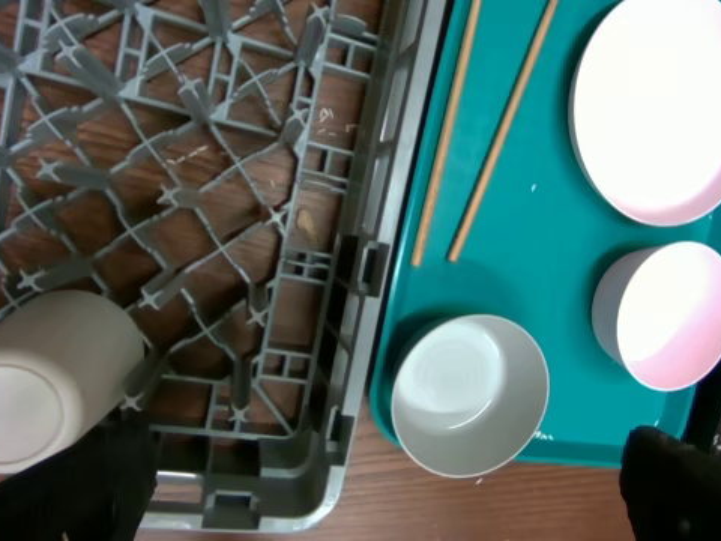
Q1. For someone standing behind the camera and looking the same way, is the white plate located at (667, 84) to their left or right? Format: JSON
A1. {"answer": "right"}

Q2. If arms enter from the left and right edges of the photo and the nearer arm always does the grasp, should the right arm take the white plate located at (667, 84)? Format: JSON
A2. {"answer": "yes"}

